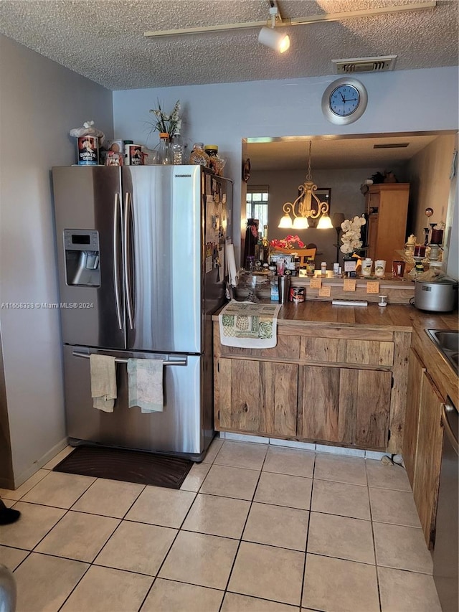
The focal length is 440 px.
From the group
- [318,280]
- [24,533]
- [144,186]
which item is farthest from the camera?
[318,280]

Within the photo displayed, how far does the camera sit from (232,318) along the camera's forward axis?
104 inches

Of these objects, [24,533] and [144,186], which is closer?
[24,533]

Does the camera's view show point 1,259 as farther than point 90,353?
No

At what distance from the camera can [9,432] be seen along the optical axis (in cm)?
234

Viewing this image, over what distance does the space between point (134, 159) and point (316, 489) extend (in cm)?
222

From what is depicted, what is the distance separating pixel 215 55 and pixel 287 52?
0.41 meters

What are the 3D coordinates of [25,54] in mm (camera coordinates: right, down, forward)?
(-1096, -1348, 2342)

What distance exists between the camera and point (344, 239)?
319cm

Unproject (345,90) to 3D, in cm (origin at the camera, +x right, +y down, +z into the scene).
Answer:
(76, -140, 285)

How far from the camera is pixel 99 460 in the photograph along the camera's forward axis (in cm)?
269

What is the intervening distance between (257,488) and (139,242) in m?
1.53

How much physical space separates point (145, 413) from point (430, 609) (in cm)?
172

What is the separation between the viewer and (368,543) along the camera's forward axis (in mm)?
2012

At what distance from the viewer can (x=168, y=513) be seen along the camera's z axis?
221 centimetres

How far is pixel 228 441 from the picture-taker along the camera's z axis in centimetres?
293

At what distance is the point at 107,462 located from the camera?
2.67 m

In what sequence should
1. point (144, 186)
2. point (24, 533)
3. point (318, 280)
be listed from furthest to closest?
point (318, 280)
point (144, 186)
point (24, 533)

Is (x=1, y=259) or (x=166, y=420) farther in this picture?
(x=166, y=420)

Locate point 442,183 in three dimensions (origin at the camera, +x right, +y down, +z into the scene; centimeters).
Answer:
(215, -124, 441)

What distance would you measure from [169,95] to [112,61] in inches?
23.6

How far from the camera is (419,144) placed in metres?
5.39

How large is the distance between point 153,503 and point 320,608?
98cm
